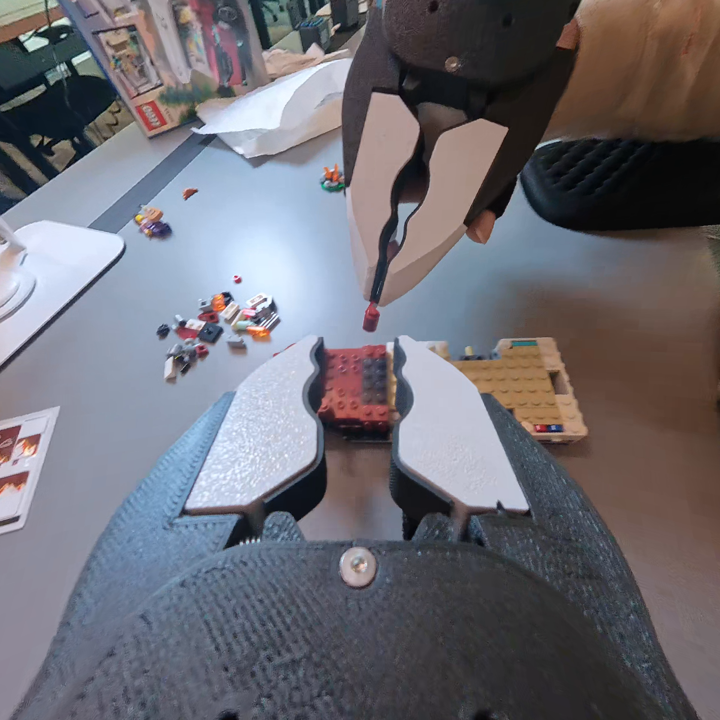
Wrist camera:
1. the depth at the spot at (333, 173)?
0.337 m.
2. When you look at this photo, can you tell me which of the two, the spot at (138, 511) or the spot at (340, 462), is positioned farther away from the camera that took it?
The spot at (340, 462).
3. Which is further off, the spot at (53, 36) or the spot at (84, 350)?
The spot at (53, 36).
